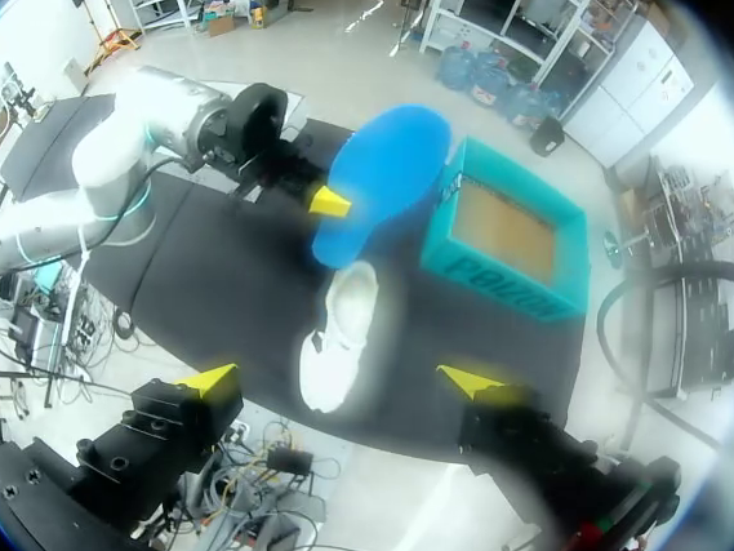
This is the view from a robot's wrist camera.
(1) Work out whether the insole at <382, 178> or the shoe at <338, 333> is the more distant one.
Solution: shoe
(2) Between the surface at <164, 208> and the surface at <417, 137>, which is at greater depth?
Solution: surface at <164, 208>
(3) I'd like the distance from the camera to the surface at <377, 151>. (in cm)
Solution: 21.8
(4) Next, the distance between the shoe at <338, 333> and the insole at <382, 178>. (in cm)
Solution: 23.2
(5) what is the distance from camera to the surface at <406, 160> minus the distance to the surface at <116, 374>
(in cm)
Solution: -78.7
